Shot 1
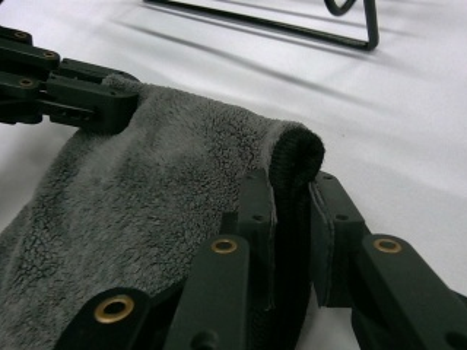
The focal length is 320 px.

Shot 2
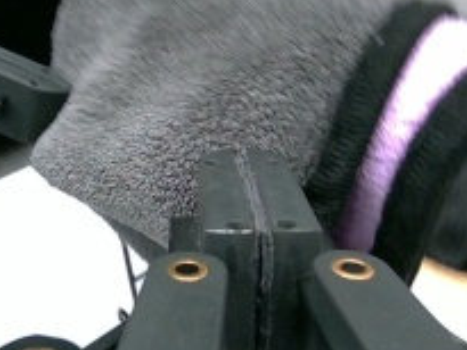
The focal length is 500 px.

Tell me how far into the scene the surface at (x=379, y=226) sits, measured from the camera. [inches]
4.7 inches from the camera.
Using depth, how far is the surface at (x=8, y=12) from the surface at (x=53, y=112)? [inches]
roughly 49.1 inches
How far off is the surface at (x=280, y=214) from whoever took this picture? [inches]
The surface at (x=280, y=214) sits about 3.2 inches away.
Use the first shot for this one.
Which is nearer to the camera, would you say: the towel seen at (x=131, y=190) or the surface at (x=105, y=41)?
It's the towel seen at (x=131, y=190).
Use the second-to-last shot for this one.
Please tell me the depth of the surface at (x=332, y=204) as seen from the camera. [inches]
The camera is 3.2 inches from the surface at (x=332, y=204).
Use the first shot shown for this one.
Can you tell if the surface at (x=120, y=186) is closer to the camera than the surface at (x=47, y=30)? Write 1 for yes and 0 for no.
1
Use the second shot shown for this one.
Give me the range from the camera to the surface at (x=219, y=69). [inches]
Somewhere near 5.4 inches.
